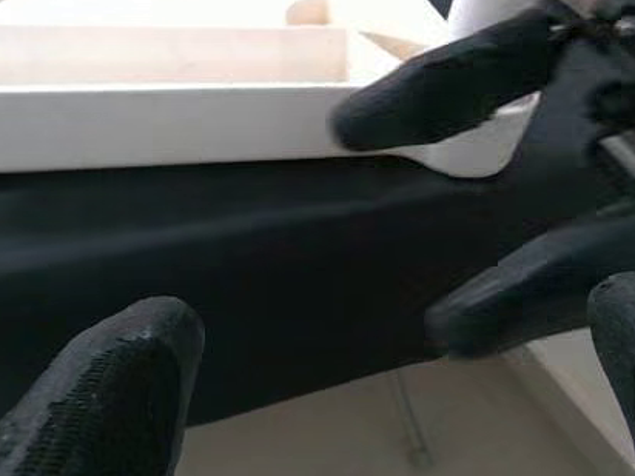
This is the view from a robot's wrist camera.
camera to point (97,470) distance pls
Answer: It's roughly 6.6 cm from the lens.
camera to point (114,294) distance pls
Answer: It's roughly 22.2 cm from the lens.
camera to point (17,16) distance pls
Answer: It's roughly 33.2 cm from the lens.
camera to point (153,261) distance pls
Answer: It's roughly 22.3 cm from the lens.
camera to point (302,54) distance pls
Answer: It's roughly 28.2 cm from the lens.
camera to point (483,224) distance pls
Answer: It's roughly 25.9 cm from the lens.
